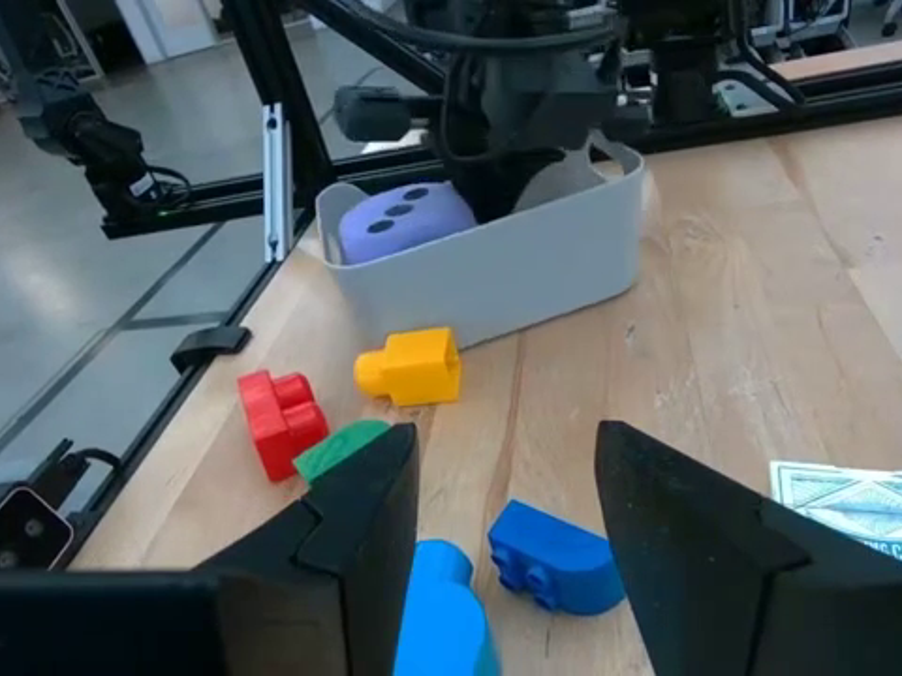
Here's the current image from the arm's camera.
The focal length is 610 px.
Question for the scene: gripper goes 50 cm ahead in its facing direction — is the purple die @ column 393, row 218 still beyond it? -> no
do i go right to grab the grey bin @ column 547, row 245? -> yes
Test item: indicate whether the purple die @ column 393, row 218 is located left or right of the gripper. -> left
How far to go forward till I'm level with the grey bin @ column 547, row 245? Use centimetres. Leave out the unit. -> 24.2
